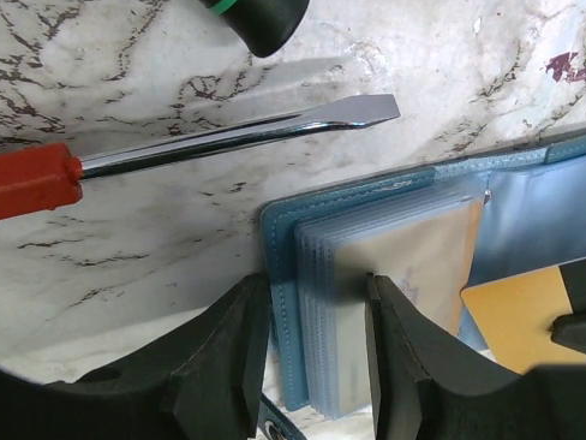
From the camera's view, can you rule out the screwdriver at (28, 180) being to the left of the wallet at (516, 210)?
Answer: No
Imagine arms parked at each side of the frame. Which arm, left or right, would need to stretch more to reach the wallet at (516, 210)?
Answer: Left
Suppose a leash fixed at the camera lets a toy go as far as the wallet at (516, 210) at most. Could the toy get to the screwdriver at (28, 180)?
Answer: Yes
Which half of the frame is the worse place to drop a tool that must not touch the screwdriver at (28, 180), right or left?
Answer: Left
